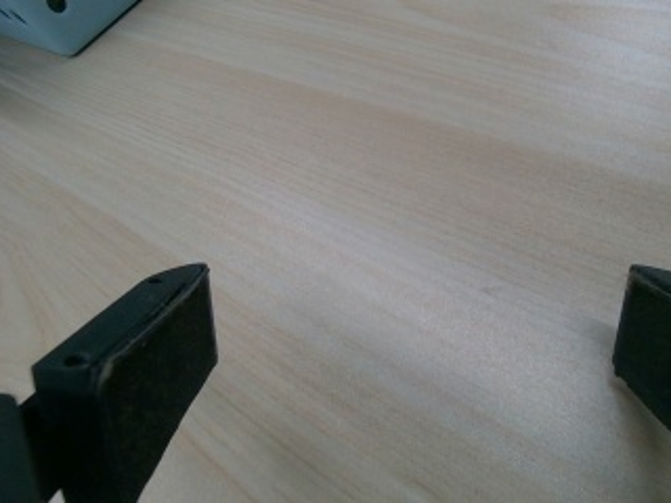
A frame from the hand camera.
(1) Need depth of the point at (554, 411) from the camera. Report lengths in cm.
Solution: 9.7
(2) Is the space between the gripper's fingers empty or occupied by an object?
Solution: Empty, with no object held
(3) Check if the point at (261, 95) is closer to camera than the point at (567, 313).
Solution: No
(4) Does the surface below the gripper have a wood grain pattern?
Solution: Yes, it has a wood grain pattern.
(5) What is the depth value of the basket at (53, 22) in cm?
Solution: 22.6
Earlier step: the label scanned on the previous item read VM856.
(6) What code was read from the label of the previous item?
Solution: The label of the previous item read VM856.
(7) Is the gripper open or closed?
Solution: The gripper is open.
